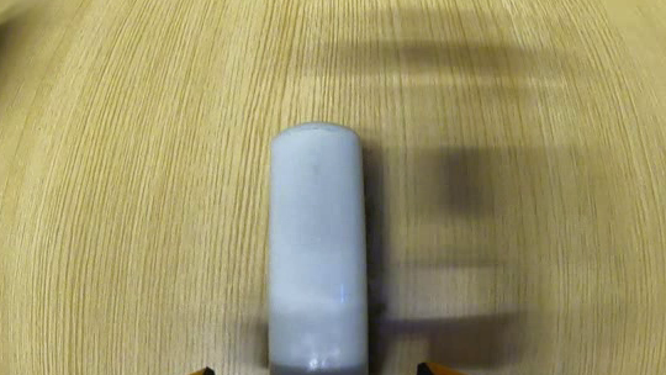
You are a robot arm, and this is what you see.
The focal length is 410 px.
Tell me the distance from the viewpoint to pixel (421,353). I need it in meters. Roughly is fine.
0.14
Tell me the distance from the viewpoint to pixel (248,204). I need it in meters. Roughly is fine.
0.17
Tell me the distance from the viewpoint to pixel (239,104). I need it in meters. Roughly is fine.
0.19
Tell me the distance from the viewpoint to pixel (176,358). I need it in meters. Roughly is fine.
0.15
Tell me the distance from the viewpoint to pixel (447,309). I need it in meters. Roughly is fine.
0.15
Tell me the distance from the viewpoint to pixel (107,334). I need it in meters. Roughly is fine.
0.16
